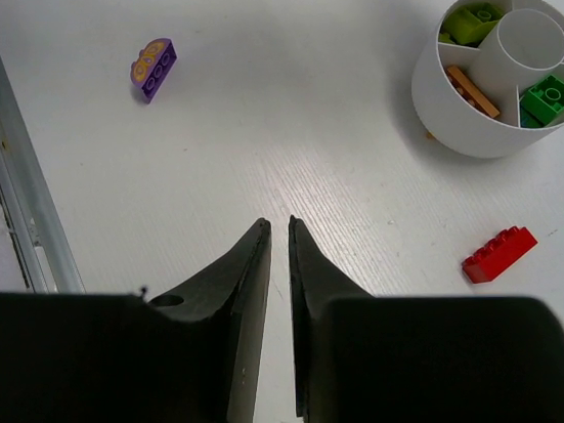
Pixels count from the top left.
How far ahead of your fingertips is the orange lego at pixel (464, 85), counting only the way the gripper faces? 22.5 cm
The small red lego at pixel (514, 241), left of the hand or right of it? Right
does the purple lego at pixel (157, 58) fall within 50 cm of gripper tips
Reply YES or NO. YES
